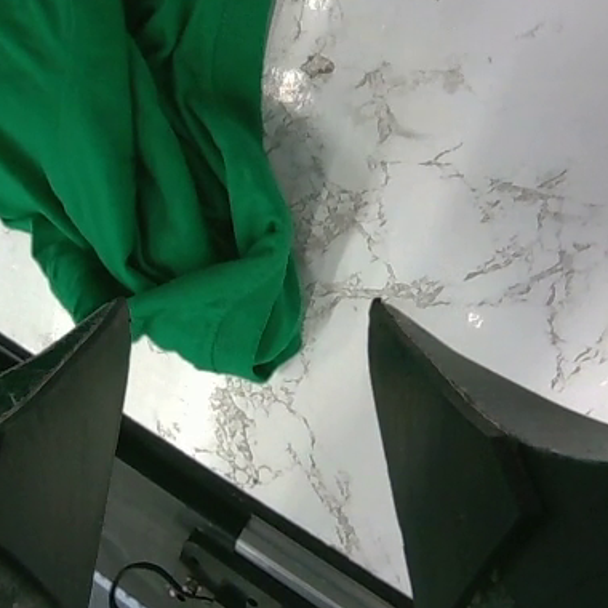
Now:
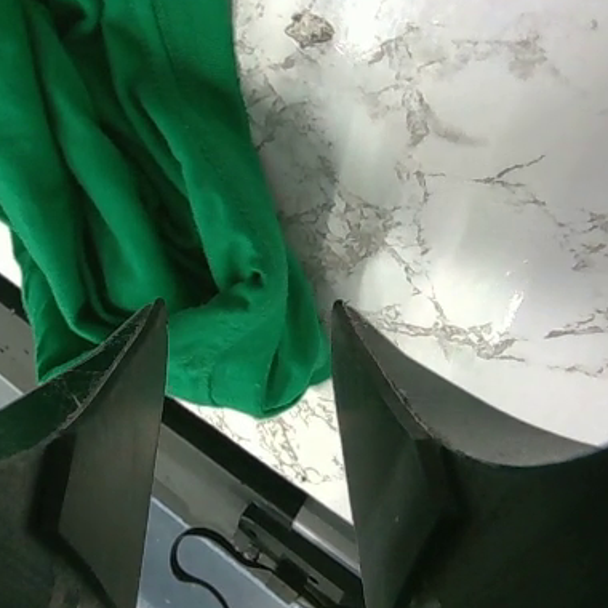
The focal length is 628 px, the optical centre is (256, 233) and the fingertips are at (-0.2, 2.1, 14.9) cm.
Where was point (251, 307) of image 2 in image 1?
[275, 253]
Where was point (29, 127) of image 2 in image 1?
[121, 109]
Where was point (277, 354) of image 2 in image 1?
[276, 304]
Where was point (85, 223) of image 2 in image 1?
[139, 194]
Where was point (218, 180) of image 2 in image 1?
[249, 158]
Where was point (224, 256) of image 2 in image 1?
[246, 212]
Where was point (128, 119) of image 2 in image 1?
[183, 120]
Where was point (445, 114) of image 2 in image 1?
[403, 119]
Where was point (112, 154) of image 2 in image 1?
[174, 138]
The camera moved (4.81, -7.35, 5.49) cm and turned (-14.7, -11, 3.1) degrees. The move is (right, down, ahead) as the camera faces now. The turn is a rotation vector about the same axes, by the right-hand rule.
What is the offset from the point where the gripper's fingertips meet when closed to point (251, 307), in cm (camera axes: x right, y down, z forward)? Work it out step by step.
Match in image 1: (275, 253)
Lens distortion: small
Corrected for the turn = (275, 253) rotated by (14.7, 11, -3.1) degrees = (397, 83)
Disparity in y = 83 - 307 = -224 px
Pixels from centre = 83 - 233 = -150 px
Depth = (focal length * move down - pixels from centre * move ahead) / disparity = (628 * (-7.35) - (-150) * 5.49) / (-224) = (-4615.8 - (-823.5)) / (-224) = -3792.3 / (-224) = 16.9 cm
Right of the camera = (x - centre x) * depth / focal length = (251 - 256) * 16.9 / 628 = -0.1 cm
Down from the camera = (y - centre y) * depth / focal length = (307 - 233) * 16.9 / 628 = 2.0 cm
From the fingertips = (right, down, depth) - fingertips = (-0.1, 2.0, 16.9) - (-0.2, 2.1, 14.9) = (0.1, -0.1, 2.0) cm
If I closed now, would that point be between the fingertips? maybe
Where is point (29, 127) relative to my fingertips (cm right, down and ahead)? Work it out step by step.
Match in image 1: (121, 109)
Lens distortion: small
Corrected for the turn = (121, 109) rotated by (14.7, 11, -3.1) degrees = (226, -61)
Disparity in x = 226 - 29 = 197 px
Pixels from centre = 226 - 256 = -30 px
Depth = (focal length * move right - pixels from centre * move ahead) / disparity = (628 * 4.81 - (-30) * 5.49) / 197 = (3020.68 - (-164.7)) / 197 = 3185.38 / 197 = 16.2 cm
Right of the camera = (x - centre x) * depth / focal length = (29 - 256) * 16.2 / 628 = -5.9 cm
Down from the camera = (y - centre y) * depth / focal length = (127 - 233) * 16.2 / 628 = -2.7 cm
From the fingertips = (right, down, depth) - fingertips = (-5.9, -2.7, 16.2) - (-0.2, 2.1, 14.9) = (-5.7, -4.8, 1.3) cm
If I closed now, would that point be between the fingertips? no
